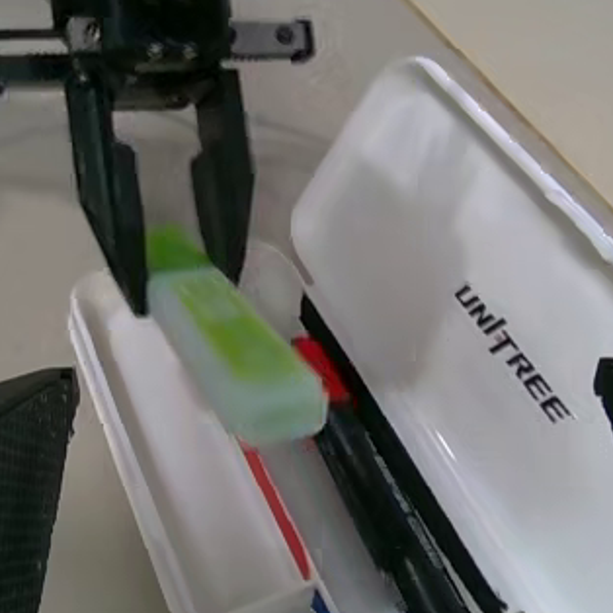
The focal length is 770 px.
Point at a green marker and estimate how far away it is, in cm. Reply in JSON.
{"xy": [262, 389], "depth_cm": 19.0}
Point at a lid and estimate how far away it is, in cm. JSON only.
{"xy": [471, 289], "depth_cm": 24.2}
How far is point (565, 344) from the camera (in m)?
0.216
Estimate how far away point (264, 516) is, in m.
0.242
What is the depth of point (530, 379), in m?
0.224
